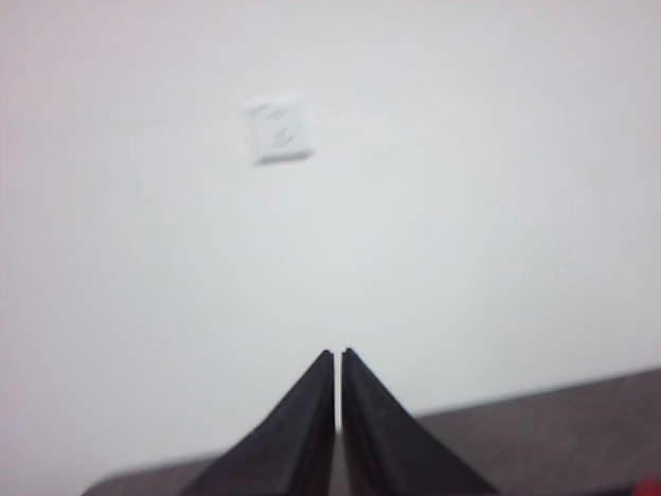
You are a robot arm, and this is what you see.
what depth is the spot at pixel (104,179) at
71.9 cm

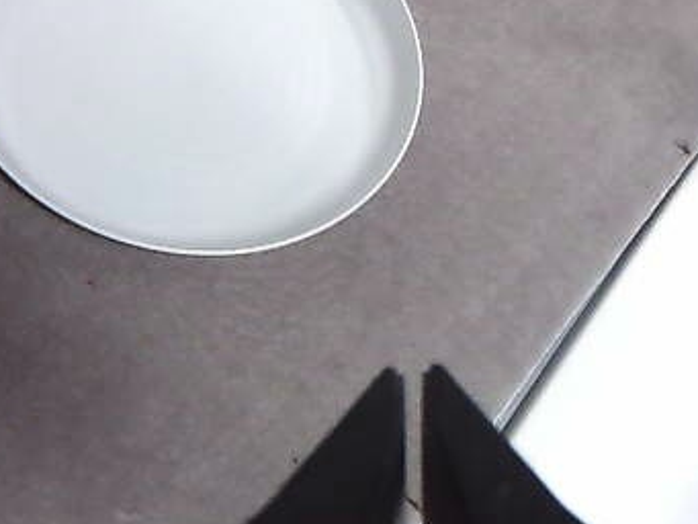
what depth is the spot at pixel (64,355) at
33.7 cm

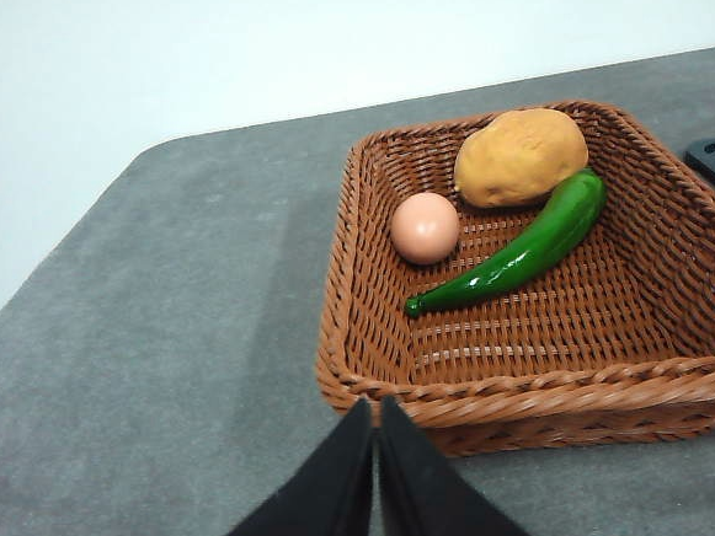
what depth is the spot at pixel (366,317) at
26.9 cm

